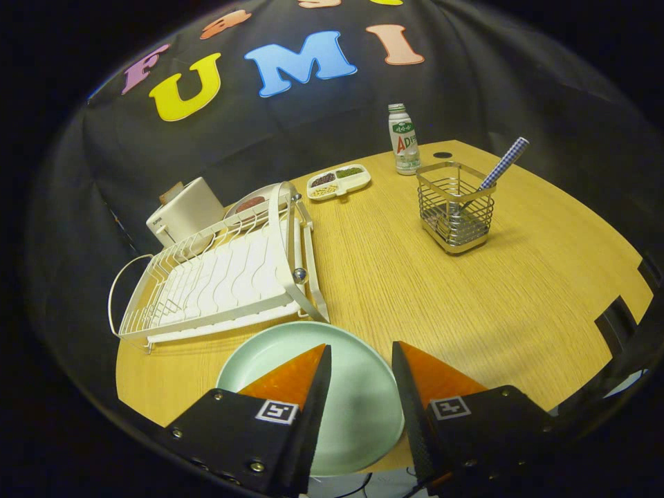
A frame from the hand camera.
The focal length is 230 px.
Operator: Is the pale green plate @ 355,387 at a shallower depth than the divided snack tray @ 338,181?
1) No 2) Yes
Robot: 2
Operator: Is the wooden table @ 466,304 at a shallower depth than the white toaster @ 184,209?
1) Yes 2) No
Robot: 1
Operator: Is the white dish rack @ 217,277 at a shallower depth than pixel 413,394?
1) Yes 2) No
Robot: 2
Operator: Is the small bottle @ 403,138 at a shallower depth than pixel 307,126?
1) Yes 2) No
Robot: 1
Operator: Is the spoon @ 502,164 at a shallower depth than pixel 249,229?
1) No 2) Yes
Robot: 2
Operator: Is pixel 374,419 at a shallower depth than pixel 281,396?
1) No 2) Yes
Robot: 1
Operator: I need to know if pixel 333,127 is closer than 100 cm to the camera.
1) Yes 2) No
Robot: 1
Operator: Tell me how far it is between the pale green plate @ 355,387 and the white dish rack @ 217,277.
1) 322.1 cm 2) 72.1 cm 3) 152.4 cm 4) 34.1 cm
Robot: 4
